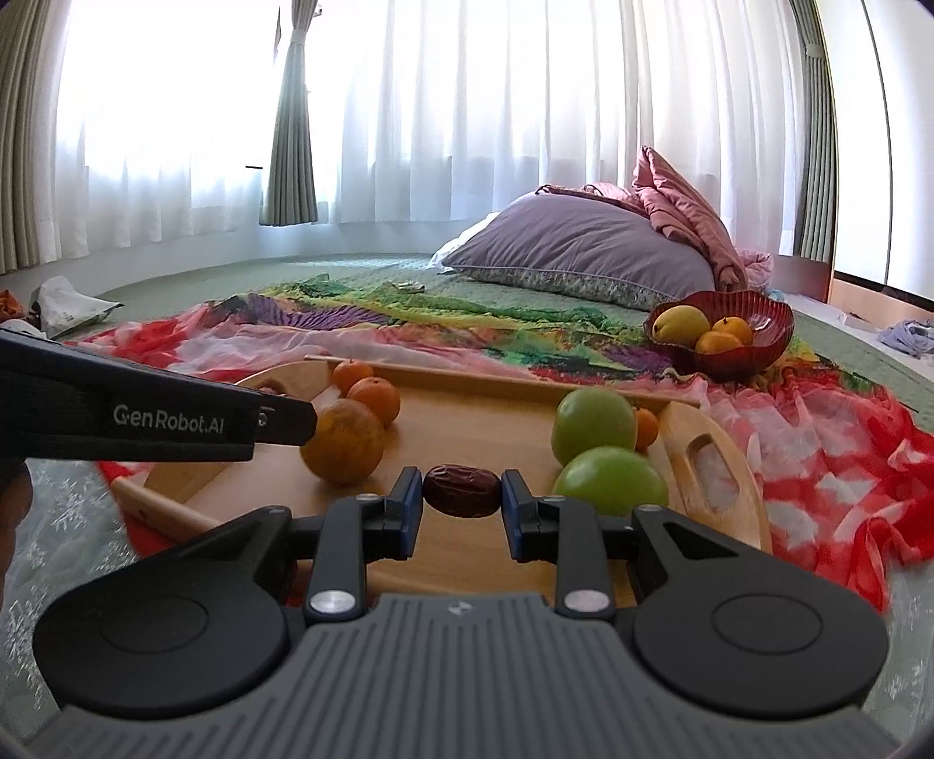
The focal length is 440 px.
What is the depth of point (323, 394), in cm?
37.5
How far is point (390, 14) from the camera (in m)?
1.365
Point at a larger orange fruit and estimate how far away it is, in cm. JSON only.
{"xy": [345, 449], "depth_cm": 23.1}
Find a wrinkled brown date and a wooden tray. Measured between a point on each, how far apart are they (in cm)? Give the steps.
Wrinkled brown date: at (452, 488), depth: about 13.5 cm
Wooden tray: at (491, 422), depth: about 33.5 cm
Difference in the image plane: about 2.5 cm
Depth difference = 33.5 - 13.5 = 20.0 cm
Total distance = sqrt(difference in the image plane^2 + depth difference^2) = sqrt(2.5^2 + 20.0^2) = 20.2 cm
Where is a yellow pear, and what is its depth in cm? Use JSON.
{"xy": [679, 325], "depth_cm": 50.9}
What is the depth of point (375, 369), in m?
0.402
